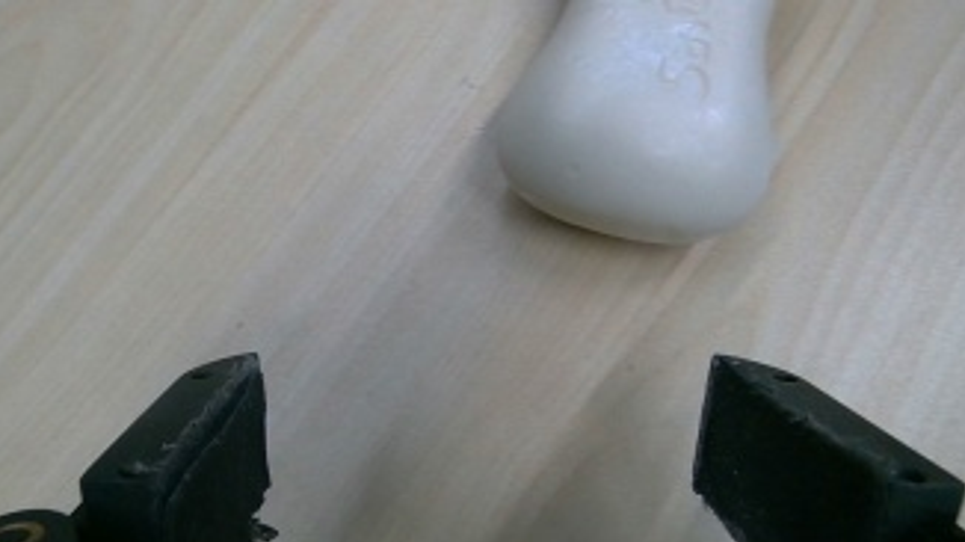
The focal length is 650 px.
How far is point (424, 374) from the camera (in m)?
0.136
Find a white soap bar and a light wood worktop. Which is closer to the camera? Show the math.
White soap bar: pixel (640, 111), depth ≈ 11.1 cm
Light wood worktop: pixel (99, 223), depth ≈ 15.2 cm
Depths: 11.1 < 15.2
Closer: white soap bar
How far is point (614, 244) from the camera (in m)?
0.139
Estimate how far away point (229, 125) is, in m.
0.155
